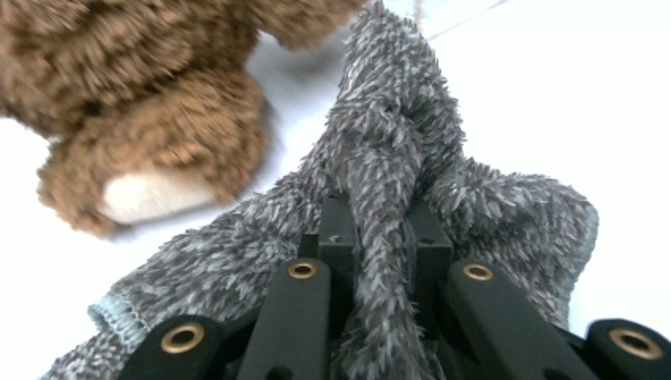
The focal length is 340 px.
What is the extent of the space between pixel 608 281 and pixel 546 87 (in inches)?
4.34

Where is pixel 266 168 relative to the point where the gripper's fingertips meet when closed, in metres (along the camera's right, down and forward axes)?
(-0.045, -0.020, 0.069)

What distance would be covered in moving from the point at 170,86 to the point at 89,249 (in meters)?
0.089

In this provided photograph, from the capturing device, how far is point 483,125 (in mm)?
180

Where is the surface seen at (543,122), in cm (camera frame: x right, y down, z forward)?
(10.8, -3.6, 17.7)

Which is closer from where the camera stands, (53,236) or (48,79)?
(48,79)

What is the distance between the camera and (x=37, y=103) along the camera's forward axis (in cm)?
15.3

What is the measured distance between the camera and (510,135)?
0.175 m

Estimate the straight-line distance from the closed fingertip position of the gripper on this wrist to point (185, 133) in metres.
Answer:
0.096

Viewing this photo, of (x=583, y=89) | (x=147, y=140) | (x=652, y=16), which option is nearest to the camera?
(x=147, y=140)

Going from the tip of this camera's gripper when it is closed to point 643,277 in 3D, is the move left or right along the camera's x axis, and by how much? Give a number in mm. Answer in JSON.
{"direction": "right", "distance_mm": 109}

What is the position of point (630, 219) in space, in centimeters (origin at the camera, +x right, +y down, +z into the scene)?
(12.5, 1.2, 14.4)

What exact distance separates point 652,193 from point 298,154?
164mm

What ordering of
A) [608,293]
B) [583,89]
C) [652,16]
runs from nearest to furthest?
[608,293] → [583,89] → [652,16]

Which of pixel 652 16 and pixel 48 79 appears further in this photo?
pixel 652 16

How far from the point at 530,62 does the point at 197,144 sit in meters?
0.194

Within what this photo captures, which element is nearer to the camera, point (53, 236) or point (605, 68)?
point (53, 236)

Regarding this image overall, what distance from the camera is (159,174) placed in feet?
0.514

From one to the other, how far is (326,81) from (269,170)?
73mm

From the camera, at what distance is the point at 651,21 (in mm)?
211

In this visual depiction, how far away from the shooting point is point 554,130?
0.173 metres

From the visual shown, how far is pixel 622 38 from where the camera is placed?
20.6cm

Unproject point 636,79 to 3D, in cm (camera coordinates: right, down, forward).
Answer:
(16.5, -6.1, 18.6)

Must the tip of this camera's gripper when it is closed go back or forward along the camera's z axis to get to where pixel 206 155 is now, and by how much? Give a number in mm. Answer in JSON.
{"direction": "forward", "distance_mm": 47}

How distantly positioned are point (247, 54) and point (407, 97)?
127mm

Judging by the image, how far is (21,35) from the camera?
13.9 cm

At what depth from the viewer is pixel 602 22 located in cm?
21.5
